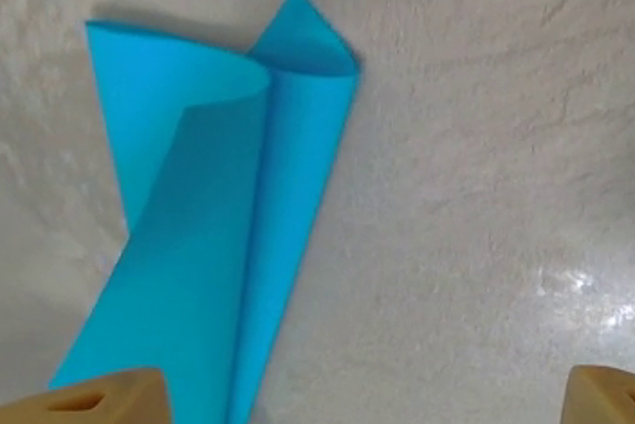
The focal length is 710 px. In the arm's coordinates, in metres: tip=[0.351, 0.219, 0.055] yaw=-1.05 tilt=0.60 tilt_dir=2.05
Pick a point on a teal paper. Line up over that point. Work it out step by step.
Teal paper: at (222, 184)
Going straight down, the gripper lands at: (504, 249)
Offset right in the picture ≈ -0.055 m
Offset up in the picture ≈ 0.002 m
Picture right, in the arm's axes = (cos(yaw), sin(yaw)) = (cos(-1.05), sin(-1.05)) = (0.498, -0.867)
Picture up, in the arm's axes = (-sin(yaw), cos(yaw)) = (0.867, 0.498)
Move = offset right × picture right + offset up × picture up = -0.055 × (0.498, -0.867) + 0.002 × (0.867, 0.498) = (-0.026, 0.049) m
Target = tip + move = (0.351, 0.219) + (-0.026, 0.049) = (0.325, 0.268) m
Length of the move = √((-0.026)² + 0.049²) = 0.055 m
Lined up already (within 0.02 m)? 0.055 ≥ 0.02, so no
